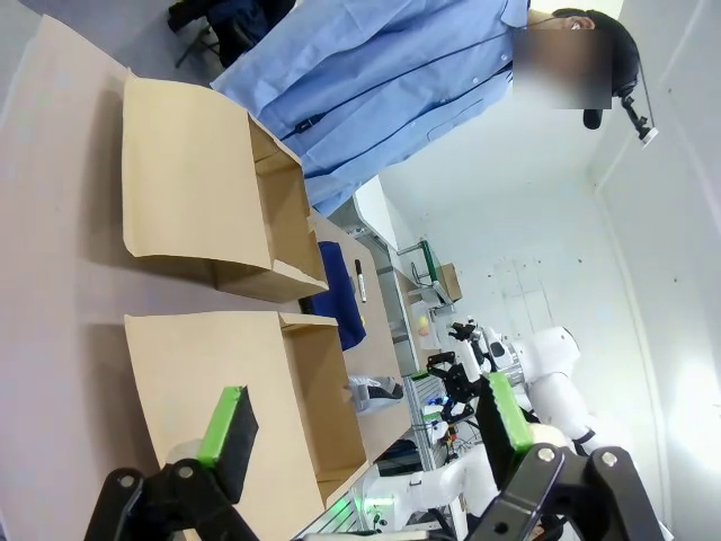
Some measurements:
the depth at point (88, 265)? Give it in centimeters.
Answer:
30.9
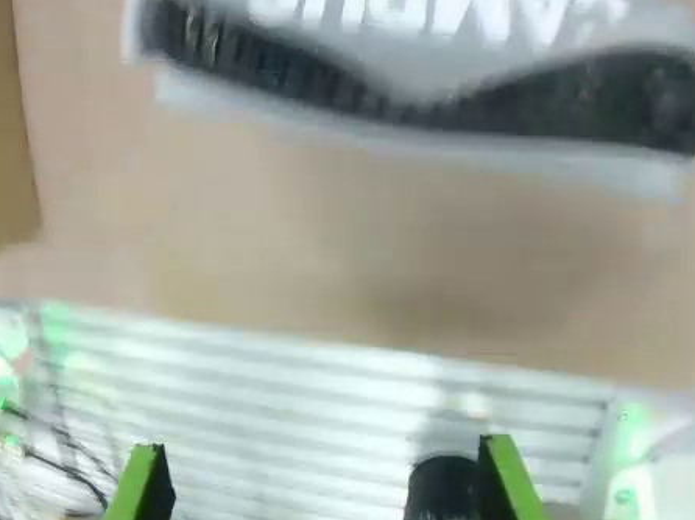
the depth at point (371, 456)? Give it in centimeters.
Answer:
50.1
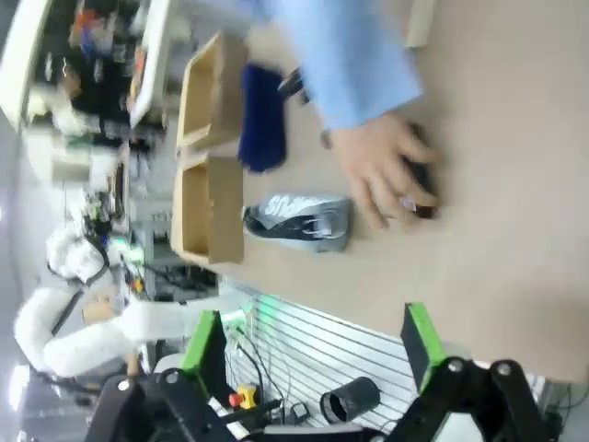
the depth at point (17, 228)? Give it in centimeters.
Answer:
410.7
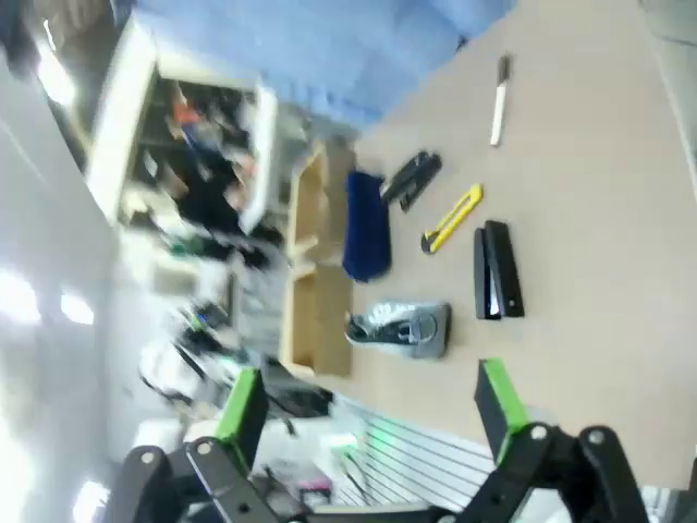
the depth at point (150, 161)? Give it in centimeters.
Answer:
516.9
